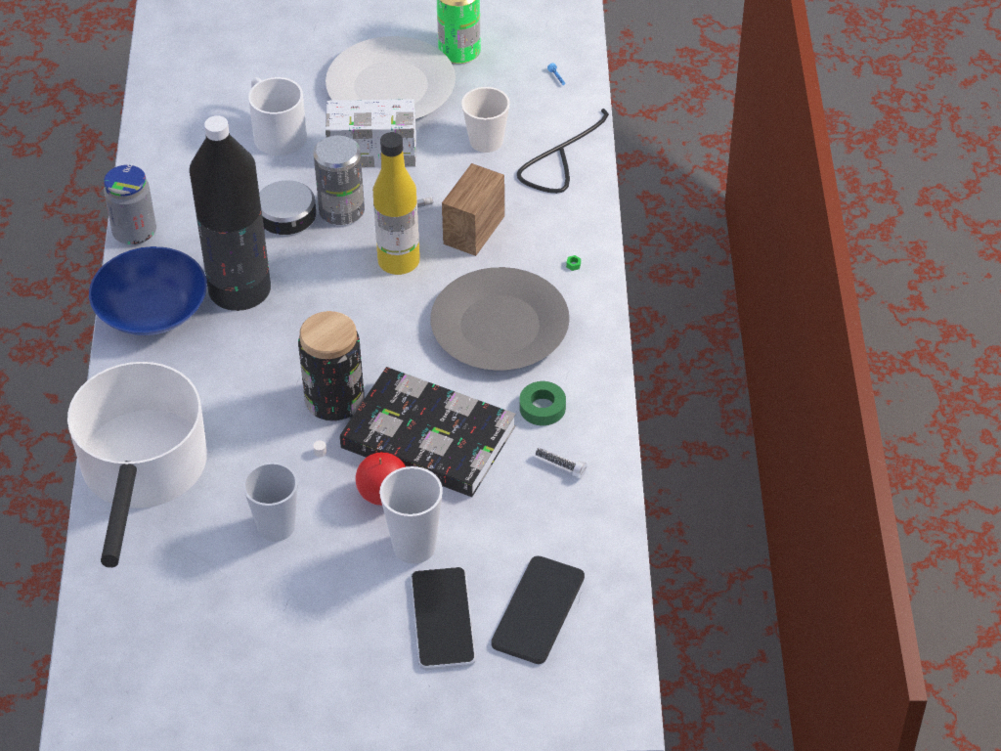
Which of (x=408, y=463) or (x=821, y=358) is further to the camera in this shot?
(x=821, y=358)

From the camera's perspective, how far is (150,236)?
3141 mm

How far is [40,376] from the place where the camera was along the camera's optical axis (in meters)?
3.983

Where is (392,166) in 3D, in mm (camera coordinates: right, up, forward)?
(-145, 281, 2963)

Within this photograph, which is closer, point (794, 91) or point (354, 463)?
point (354, 463)

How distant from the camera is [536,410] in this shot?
2.913 m

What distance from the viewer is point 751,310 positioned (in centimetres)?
387.9

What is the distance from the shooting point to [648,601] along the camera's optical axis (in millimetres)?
2734

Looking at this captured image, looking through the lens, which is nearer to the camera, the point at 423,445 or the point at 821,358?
the point at 423,445

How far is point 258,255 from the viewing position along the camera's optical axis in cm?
300.4

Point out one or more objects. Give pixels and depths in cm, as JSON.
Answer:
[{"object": "bottle", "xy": [395, 210], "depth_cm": 300.6}, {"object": "jar", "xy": [129, 204], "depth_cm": 307.7}]

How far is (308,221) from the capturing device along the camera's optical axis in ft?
10.336

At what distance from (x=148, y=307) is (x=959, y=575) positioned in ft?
4.811

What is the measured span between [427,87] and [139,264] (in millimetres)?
554

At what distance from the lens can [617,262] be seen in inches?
122.59

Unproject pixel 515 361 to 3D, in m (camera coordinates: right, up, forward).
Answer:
(0.020, 0.019, 2.977)

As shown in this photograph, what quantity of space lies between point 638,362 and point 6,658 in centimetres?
123.2

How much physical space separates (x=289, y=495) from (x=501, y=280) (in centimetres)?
51.5
